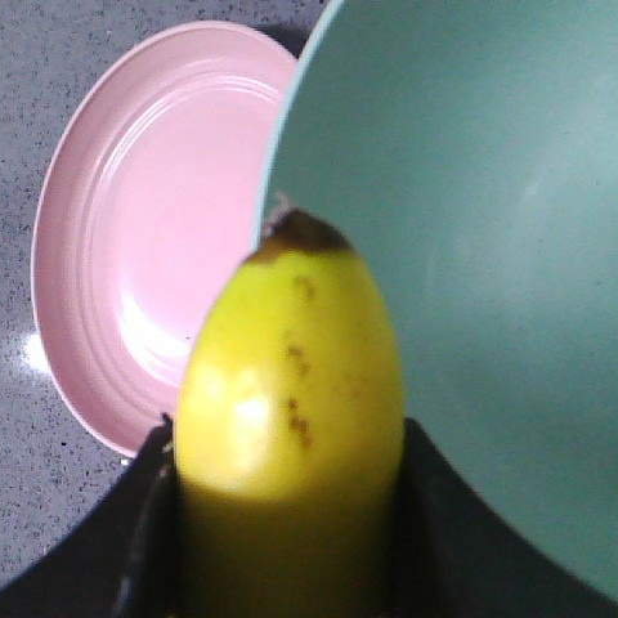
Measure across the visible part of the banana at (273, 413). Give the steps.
Physical span ≈ 3.3 cm
Edge pixels: (177, 413), (402, 413)
Span in pixels = 402 − 177 = 225 px
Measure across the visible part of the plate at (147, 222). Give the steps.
Physical span ≈ 20.0 cm
Edge pixels: (61, 393), (234, 25)
Span in pixels = √((234 − 61)² + (393 − 25)²) = 407 px
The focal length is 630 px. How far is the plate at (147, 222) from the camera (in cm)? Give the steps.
Depth = focal length × physical span ÷ span in pixels = 630 × 20.0 ÷ 407 = 31.0 cm
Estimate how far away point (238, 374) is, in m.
0.086
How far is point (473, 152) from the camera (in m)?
0.196
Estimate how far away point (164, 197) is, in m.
0.327
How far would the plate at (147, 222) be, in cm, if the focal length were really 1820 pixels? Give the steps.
Depth = focal length × physical span ÷ span in pixels = 1820 × 20.0 ÷ 407 = 89.4 cm
